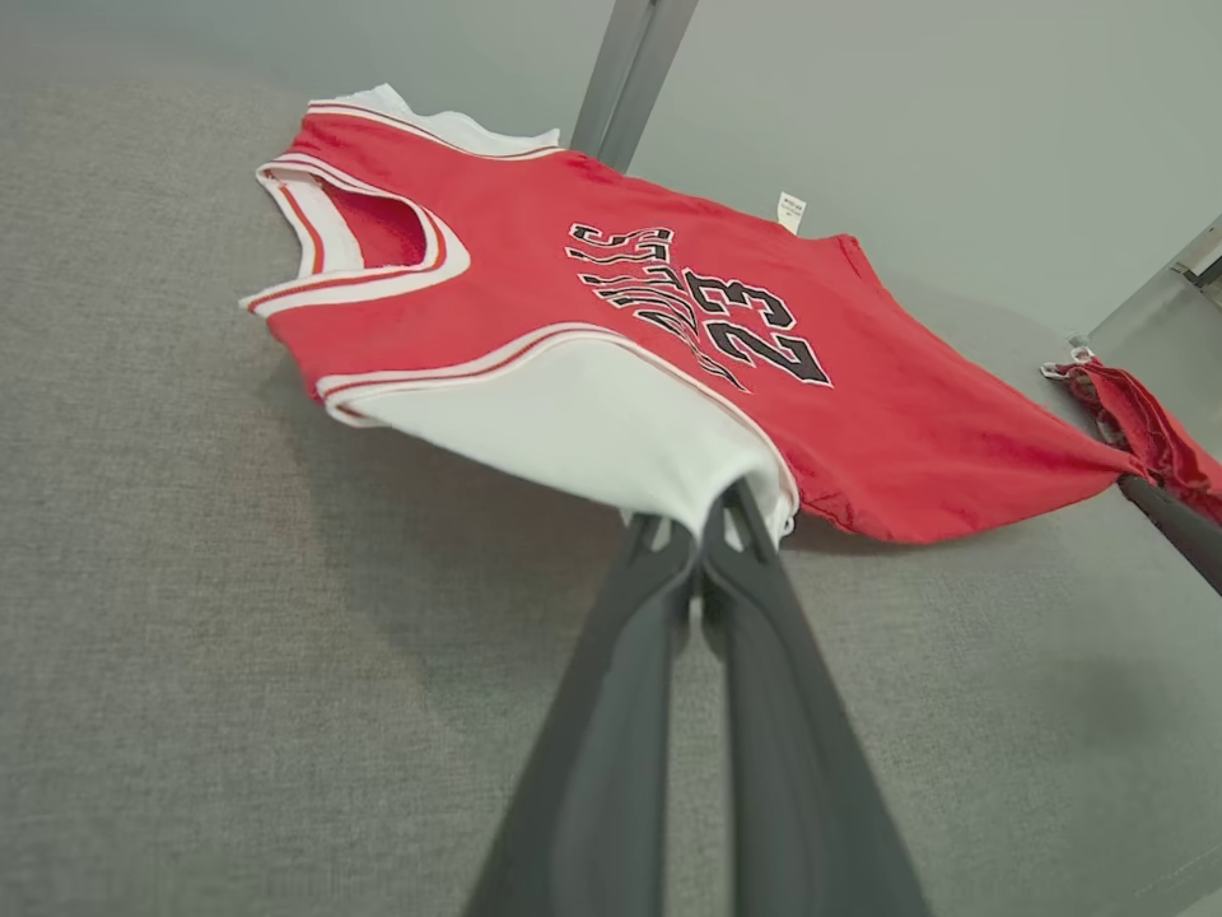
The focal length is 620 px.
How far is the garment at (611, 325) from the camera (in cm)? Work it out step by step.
Physical size ≈ 43.4 cm
Opposite edges: (299, 235), (1121, 473)
Size in the image = √((1121 - 299)² + (473 - 235)²) = 856 px
Distance from the camera = focal length × physical size / size in the image = 620 × 43.4 / 856 = 31.4 cm
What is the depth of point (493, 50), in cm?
62.3
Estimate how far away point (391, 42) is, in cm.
59.9
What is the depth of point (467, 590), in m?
0.21
